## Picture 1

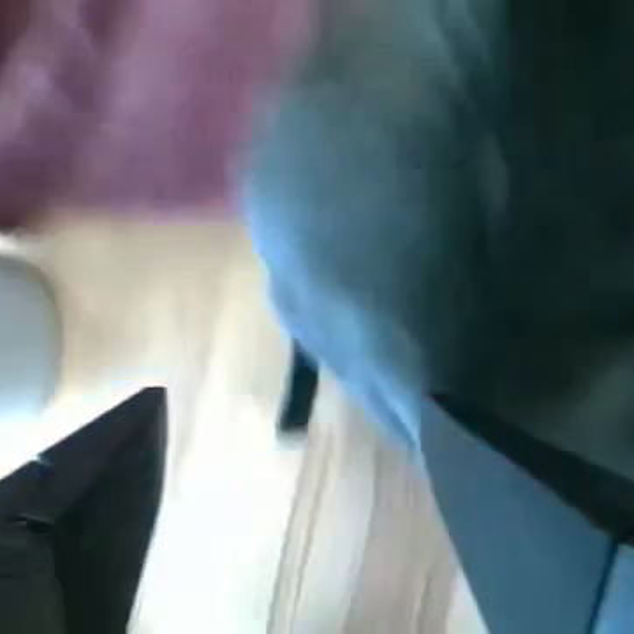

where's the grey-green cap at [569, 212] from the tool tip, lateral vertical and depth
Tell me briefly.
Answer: 0.086m right, 0.028m up and 0.079m forward.
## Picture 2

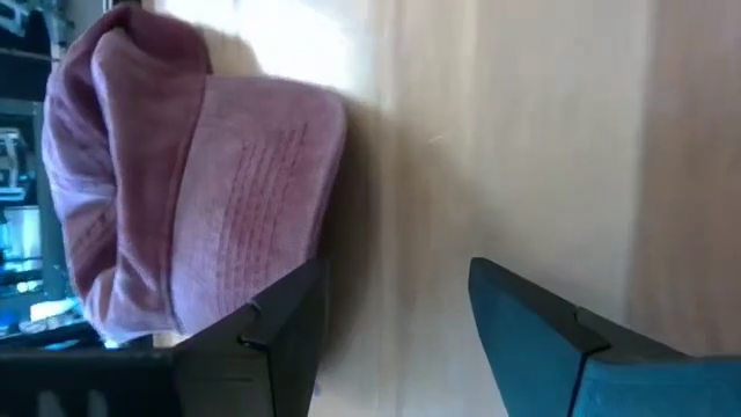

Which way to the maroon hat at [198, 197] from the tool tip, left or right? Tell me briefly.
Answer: Left!
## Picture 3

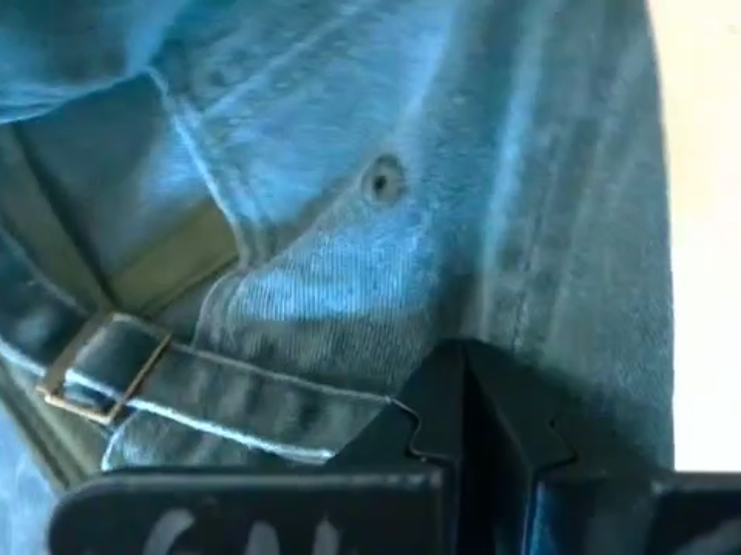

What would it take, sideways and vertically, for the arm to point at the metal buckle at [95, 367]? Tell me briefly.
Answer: Roughly 0.078m left and 0.004m up.
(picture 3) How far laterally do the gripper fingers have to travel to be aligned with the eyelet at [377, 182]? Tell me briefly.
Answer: That's 0.020m left.
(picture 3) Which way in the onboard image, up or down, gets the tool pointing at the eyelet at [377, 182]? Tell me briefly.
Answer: Up, as the camera sees it.
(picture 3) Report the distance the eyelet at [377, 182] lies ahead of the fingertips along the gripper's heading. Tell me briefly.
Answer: 0.007m more.
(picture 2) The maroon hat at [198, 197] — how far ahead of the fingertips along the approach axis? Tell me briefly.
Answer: Estimated 0.047m.
